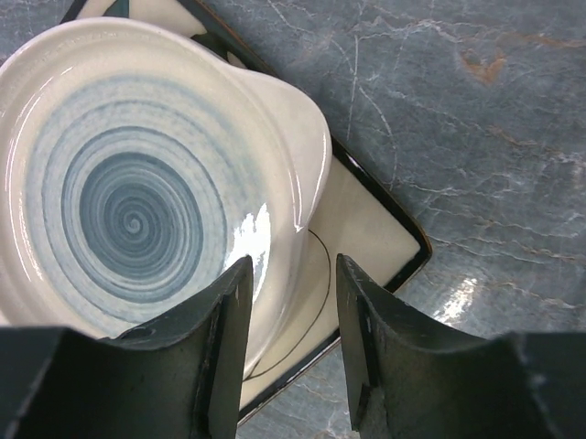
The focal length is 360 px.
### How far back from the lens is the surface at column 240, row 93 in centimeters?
14.9 centimeters

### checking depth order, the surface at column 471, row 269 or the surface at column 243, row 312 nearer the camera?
the surface at column 243, row 312

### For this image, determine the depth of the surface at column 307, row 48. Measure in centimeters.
17.2 centimeters

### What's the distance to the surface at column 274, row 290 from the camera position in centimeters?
16.6 centimeters

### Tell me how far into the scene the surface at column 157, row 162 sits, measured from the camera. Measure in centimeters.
17.5 centimeters

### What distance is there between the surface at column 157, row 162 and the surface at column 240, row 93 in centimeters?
5.7 centimeters

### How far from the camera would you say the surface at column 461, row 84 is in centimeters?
15.8 centimeters

